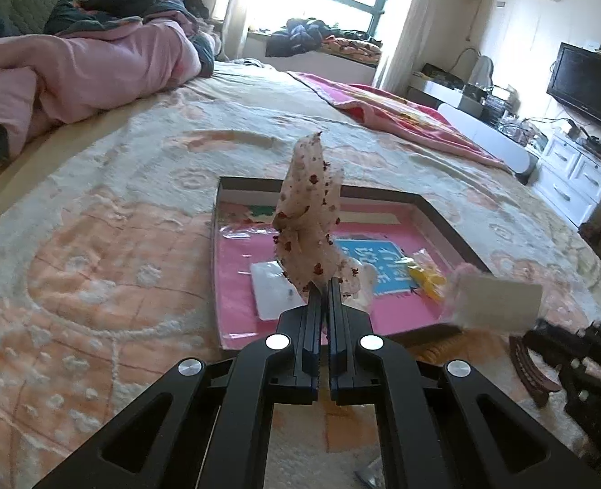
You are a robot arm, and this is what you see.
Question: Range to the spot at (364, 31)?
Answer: About 2547 millimeters.

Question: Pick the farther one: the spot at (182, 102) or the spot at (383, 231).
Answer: The spot at (182, 102).

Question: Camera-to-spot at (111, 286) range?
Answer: About 206 millimeters.

